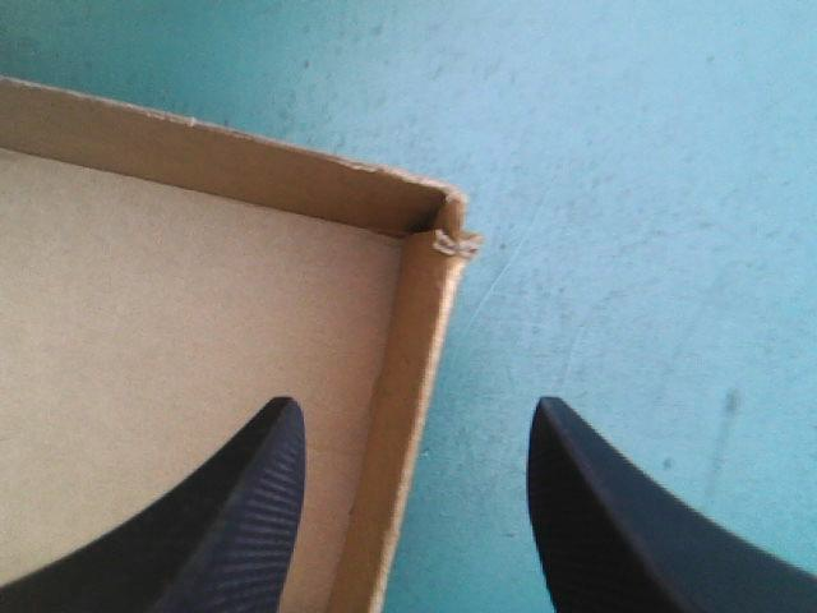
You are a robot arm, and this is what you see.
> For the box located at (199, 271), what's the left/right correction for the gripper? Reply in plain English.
87 millimeters to the left to line up with the box.
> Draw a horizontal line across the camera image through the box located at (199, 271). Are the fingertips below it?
Yes.
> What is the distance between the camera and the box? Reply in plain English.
261 millimeters or so.
